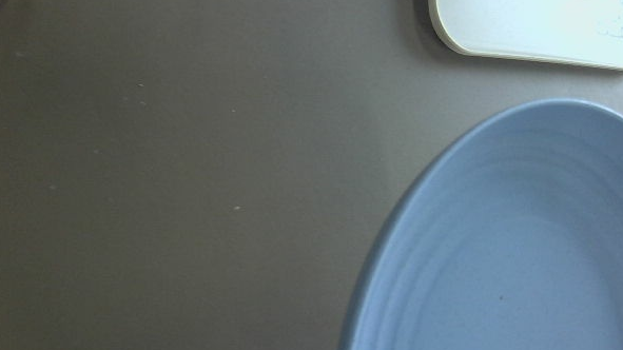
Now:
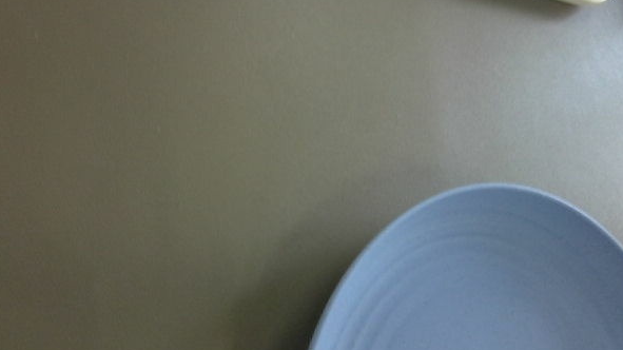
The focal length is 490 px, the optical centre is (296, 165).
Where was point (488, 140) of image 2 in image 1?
hidden
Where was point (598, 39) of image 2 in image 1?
out of view
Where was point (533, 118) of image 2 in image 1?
hidden
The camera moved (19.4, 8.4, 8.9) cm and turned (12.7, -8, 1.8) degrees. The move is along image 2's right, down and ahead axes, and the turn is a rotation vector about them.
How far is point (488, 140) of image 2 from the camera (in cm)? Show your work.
In image 1: hidden, so can't triangulate
Depth ≈ 30.3 cm
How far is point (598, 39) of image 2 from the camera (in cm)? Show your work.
In image 1: out of view, so can't triangulate
Depth ≈ 36.9 cm
